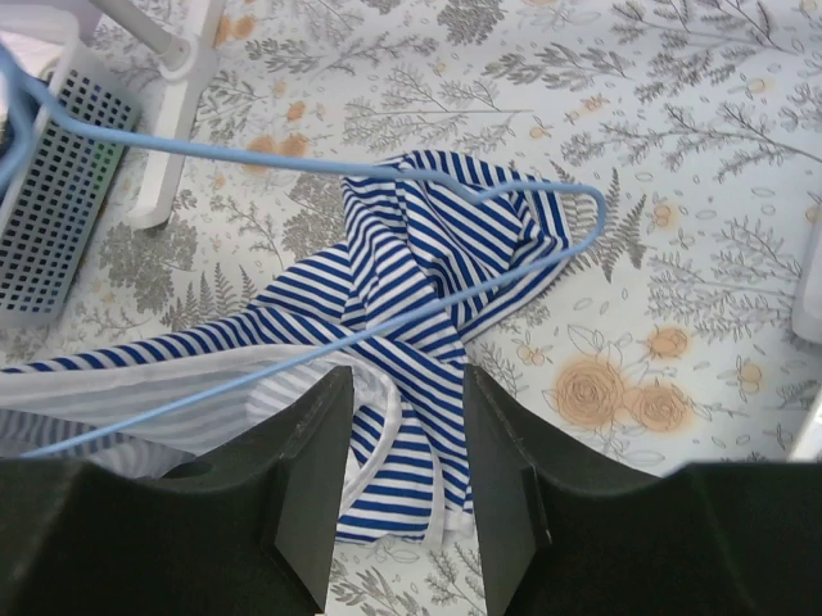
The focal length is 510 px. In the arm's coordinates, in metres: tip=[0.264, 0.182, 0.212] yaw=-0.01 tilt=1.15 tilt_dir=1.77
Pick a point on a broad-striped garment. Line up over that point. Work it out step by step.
Broad-striped garment: at (418, 244)
Where the gripper would land: (543, 409)
Error right in the picture ≈ -0.063 m
Error up in the picture ≈ 0.103 m
Picture right, in the arm's axes = (cos(yaw), sin(yaw)) = (cos(-0.01), sin(-0.01)) = (1.000, -0.010)
Picture up, in the arm's axes = (-sin(yaw), cos(yaw)) = (0.010, 1.000)
Move = error right * picture right + error up * picture up = -0.063 * (1.000, -0.010) + 0.103 * (0.010, 1.000) = (-0.062, 0.104) m
Target = tip + move = (0.264, 0.182) + (-0.062, 0.104) = (0.202, 0.286) m
Distance to move = sqrt((-0.062)^2 + 0.104^2) = 0.121 m
Lined up already (within 0.02 m)? 0.121 >= 0.02, so no
